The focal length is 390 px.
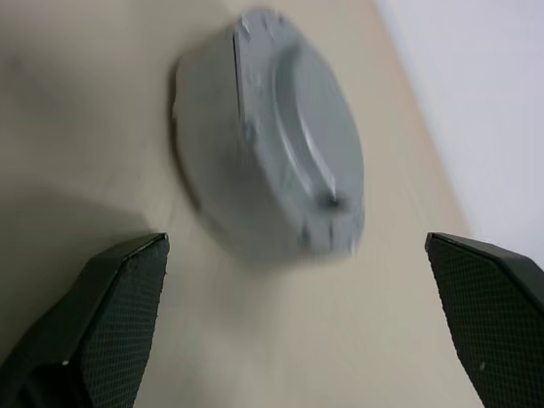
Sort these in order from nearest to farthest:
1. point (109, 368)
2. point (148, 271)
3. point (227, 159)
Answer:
point (109, 368) < point (148, 271) < point (227, 159)

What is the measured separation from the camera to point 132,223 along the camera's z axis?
0.10 metres

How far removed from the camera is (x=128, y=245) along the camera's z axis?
0.08m

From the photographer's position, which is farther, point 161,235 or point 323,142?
point 323,142

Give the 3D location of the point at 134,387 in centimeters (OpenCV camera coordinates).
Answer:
(-2.8, 3.7, 7.5)

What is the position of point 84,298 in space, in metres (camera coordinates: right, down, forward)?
(-0.032, 0.016, 0.064)

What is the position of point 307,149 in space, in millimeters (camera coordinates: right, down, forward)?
(10, -16, 115)

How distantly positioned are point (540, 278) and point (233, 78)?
0.279ft

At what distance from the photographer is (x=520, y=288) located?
0.07 meters

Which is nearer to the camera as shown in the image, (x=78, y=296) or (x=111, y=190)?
(x=78, y=296)

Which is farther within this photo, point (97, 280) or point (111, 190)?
point (111, 190)

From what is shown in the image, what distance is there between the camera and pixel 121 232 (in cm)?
9.9

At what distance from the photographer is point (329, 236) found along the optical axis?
0.12 meters

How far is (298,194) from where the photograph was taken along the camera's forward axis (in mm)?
113

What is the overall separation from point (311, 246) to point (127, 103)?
68mm

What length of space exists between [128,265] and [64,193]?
30 millimetres

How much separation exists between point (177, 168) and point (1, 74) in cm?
5.1

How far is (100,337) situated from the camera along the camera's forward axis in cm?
6.1

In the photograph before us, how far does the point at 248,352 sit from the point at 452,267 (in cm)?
7.3

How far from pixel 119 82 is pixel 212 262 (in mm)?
61

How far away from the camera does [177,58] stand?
0.442 feet

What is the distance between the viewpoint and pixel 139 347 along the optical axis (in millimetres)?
77

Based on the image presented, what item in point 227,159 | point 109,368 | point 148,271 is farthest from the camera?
point 227,159
